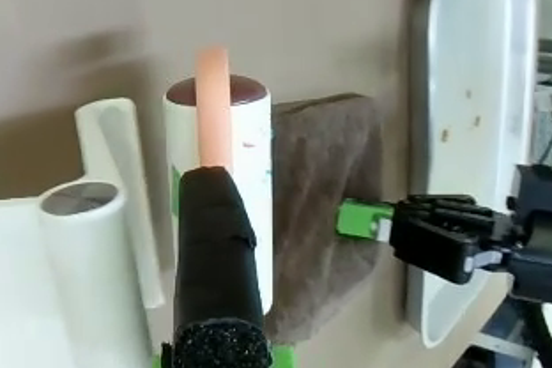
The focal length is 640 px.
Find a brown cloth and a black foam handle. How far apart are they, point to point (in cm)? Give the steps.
Brown cloth: pixel (328, 137), depth ~ 40.8 cm
Black foam handle: pixel (218, 285), depth ~ 13.5 cm
Difference across the image ~ 10.1 cm
Depth difference = 40.8 - 13.5 = 27.3 cm
Straight-line distance = sqrt(difference across the image**2 + depth difference**2) = sqrt(10.1**2 + 27.3**2) = 29.1 cm
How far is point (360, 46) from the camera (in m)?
0.436
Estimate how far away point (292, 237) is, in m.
0.398
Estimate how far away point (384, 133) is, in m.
0.494
